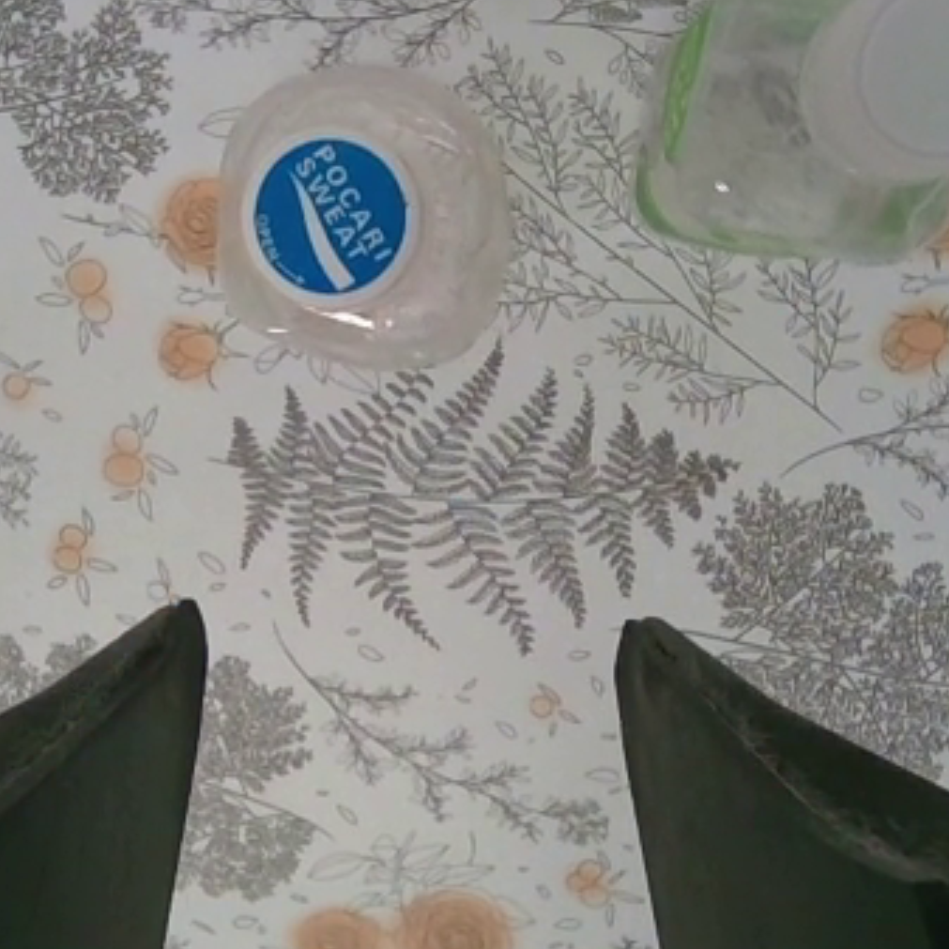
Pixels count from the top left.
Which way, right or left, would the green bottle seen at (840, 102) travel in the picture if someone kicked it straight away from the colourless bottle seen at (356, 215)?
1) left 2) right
2
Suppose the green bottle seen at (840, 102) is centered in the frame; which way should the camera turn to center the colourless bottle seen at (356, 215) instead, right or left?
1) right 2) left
2
